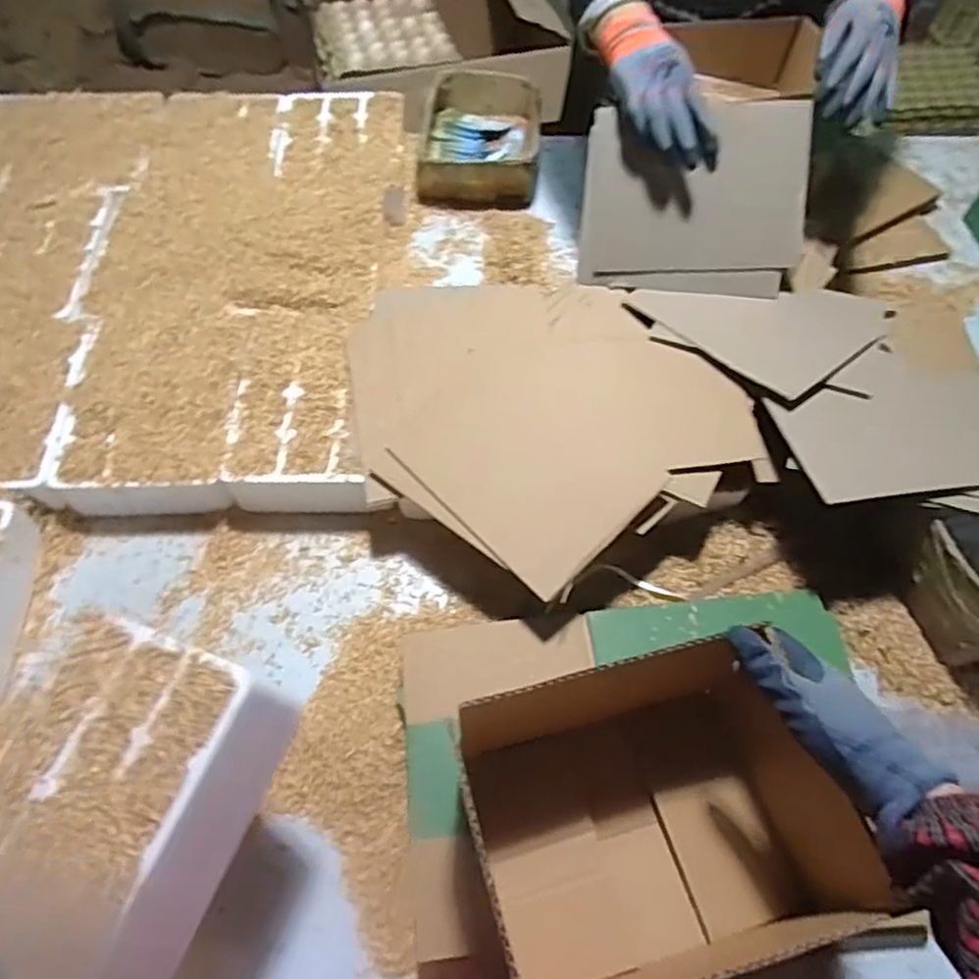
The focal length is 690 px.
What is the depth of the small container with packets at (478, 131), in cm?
110.7
